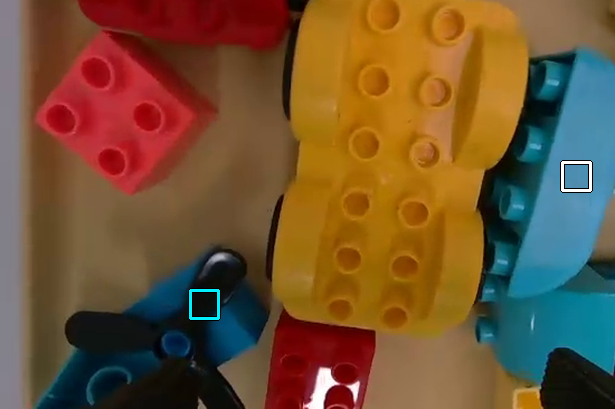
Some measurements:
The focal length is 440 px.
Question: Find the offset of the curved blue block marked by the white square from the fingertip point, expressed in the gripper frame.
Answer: 0.053 metres right; 0.034 metres up; 0.034 metres forward

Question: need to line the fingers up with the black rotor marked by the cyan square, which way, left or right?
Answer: Left

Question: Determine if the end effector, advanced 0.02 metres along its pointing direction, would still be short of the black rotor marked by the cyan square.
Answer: Yes

